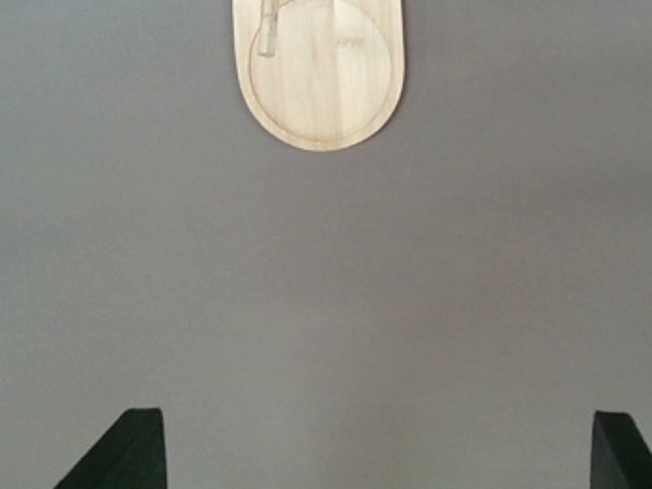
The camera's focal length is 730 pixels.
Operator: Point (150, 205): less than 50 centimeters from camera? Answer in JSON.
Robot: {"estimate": false}
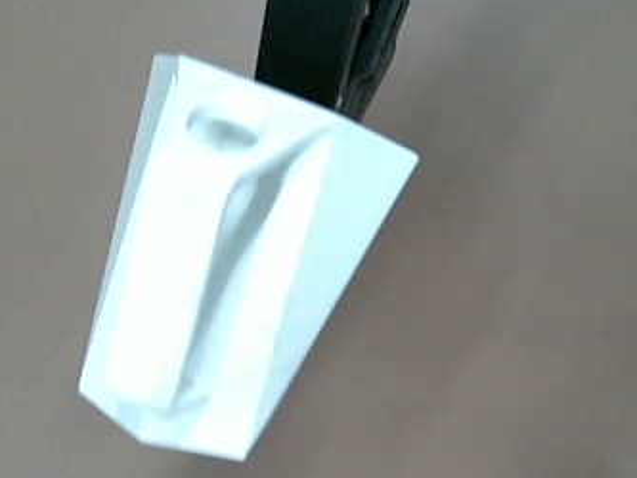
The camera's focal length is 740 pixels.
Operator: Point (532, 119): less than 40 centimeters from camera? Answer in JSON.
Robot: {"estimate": false}
